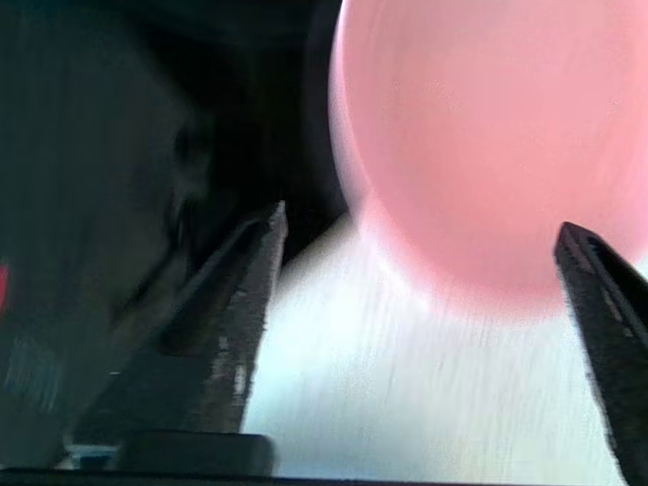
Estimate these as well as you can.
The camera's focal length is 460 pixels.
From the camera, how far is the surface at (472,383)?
25 centimeters from the camera.

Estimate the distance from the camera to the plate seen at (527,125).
Approximately 21 centimeters.

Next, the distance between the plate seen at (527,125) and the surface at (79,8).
They're about 19 centimeters apart.

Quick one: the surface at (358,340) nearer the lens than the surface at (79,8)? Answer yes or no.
no

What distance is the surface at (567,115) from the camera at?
About 21 centimeters.

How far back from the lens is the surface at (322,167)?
Around 21 centimeters.

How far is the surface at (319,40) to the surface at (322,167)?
That's roughly 5 centimeters.

